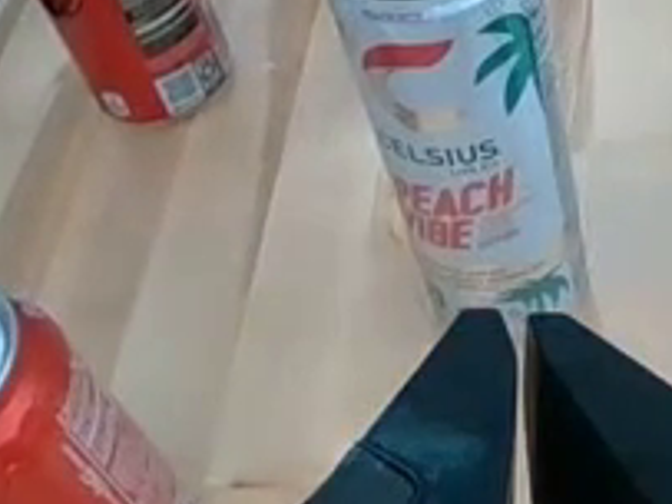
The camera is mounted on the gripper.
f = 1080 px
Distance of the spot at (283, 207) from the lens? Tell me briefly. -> Approximately 44.4 cm.
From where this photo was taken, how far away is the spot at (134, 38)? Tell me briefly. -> Looks like 45.3 cm.
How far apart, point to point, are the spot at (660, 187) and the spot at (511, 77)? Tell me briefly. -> 13.8 cm
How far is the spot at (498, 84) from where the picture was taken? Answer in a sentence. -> It's 28.1 cm away.
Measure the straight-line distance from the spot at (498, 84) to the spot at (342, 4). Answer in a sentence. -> I get 4.6 cm.
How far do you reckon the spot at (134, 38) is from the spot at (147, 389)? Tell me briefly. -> About 14.8 cm, straight-line.
